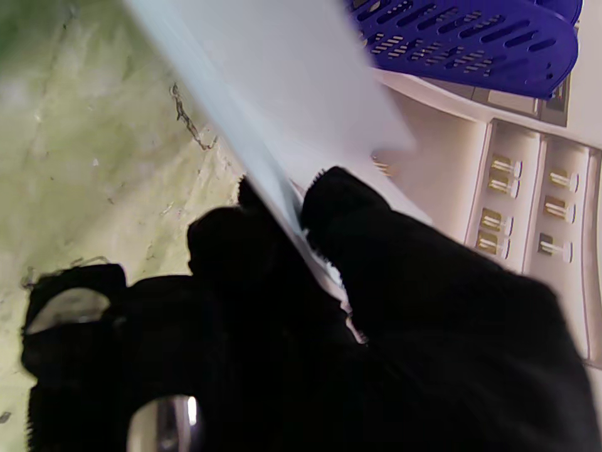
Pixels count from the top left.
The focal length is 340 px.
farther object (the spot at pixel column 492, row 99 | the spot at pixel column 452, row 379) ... the spot at pixel column 492, row 99
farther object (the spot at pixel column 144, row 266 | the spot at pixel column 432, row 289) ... the spot at pixel column 144, row 266
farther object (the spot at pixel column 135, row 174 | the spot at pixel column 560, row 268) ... the spot at pixel column 560, row 268
